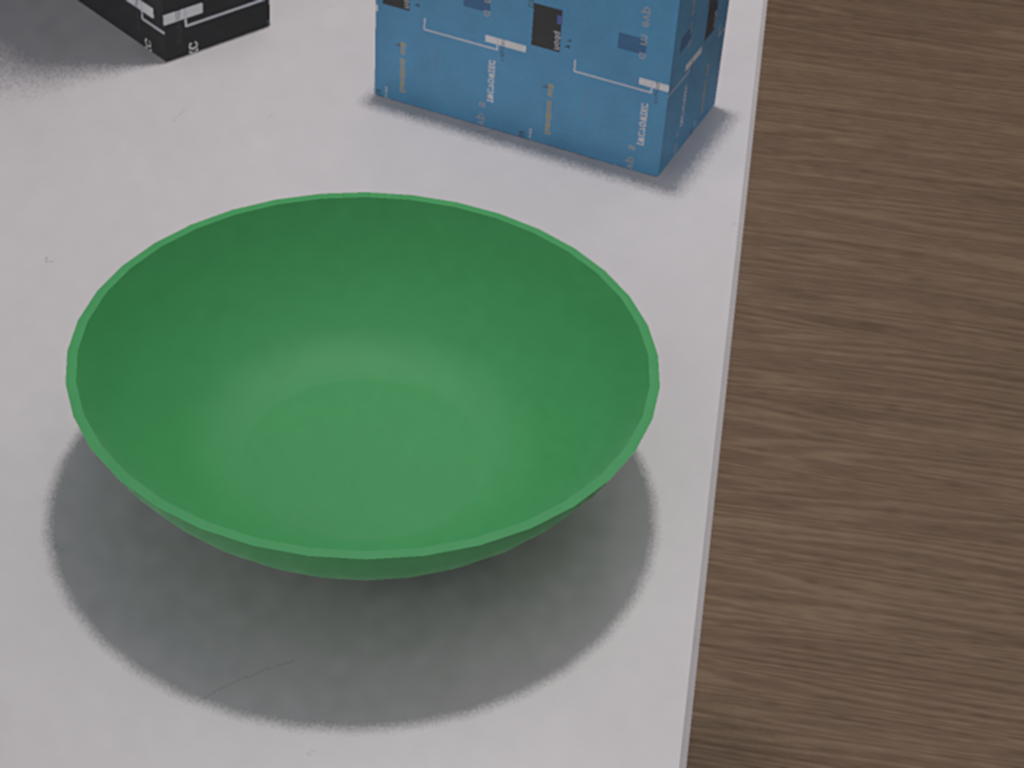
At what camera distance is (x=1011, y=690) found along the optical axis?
1.687m

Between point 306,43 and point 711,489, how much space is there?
1.004 feet

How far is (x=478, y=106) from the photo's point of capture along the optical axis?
73.9cm

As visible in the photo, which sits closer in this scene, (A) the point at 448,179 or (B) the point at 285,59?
(A) the point at 448,179

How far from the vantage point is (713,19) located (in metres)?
0.725

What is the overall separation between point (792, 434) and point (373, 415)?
4.571 feet

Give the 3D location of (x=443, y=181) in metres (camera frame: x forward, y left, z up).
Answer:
(0.712, 0.026, 0.076)

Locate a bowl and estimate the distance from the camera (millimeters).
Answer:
(362, 382), 609 millimeters

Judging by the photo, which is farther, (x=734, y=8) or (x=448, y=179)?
(x=734, y=8)

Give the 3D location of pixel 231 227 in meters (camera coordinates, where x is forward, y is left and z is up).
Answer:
(0.609, 0.090, 0.050)

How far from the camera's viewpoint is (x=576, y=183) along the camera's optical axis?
0.716 m

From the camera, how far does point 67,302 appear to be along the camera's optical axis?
2.100 feet

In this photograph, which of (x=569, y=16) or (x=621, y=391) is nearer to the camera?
(x=621, y=391)

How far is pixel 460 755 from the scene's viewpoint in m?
0.496

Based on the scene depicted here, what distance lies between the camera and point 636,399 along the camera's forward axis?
557mm

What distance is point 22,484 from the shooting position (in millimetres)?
568

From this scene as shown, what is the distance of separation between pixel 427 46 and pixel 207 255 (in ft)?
0.558

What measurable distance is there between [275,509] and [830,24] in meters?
2.229
